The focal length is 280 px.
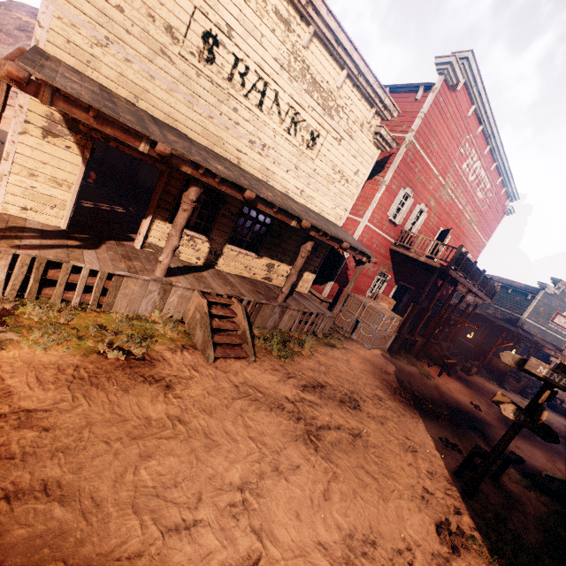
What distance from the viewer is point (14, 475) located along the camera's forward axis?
9.40ft

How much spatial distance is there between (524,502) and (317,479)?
20.3ft

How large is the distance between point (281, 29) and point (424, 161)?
918 centimetres

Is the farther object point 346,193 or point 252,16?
point 346,193

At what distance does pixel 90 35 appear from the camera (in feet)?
18.2

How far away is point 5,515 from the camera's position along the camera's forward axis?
101 inches

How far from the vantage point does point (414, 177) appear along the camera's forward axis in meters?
13.7

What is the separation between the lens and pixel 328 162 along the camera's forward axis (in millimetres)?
10203

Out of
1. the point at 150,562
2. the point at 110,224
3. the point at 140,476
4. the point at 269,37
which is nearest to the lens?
the point at 150,562

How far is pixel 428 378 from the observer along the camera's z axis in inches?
508

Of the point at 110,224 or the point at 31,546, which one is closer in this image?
the point at 31,546

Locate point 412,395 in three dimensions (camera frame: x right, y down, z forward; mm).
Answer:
(4610, 4012, 10070)

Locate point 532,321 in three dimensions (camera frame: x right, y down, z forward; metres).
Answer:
(20.73, 3.19, 23.48)

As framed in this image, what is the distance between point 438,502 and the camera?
545 centimetres

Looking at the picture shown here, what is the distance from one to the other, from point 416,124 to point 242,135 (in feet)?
27.5

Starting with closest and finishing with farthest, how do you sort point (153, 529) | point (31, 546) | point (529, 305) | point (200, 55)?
point (31, 546) < point (153, 529) < point (200, 55) < point (529, 305)

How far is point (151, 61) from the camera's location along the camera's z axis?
6219 mm

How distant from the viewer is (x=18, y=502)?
106 inches

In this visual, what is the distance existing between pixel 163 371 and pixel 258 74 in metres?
7.75

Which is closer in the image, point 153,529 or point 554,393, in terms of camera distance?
point 153,529

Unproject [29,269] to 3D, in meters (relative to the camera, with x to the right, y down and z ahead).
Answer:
(-4.66, -0.25, 5.21)

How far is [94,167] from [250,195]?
34.1ft

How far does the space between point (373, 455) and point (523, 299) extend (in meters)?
25.8
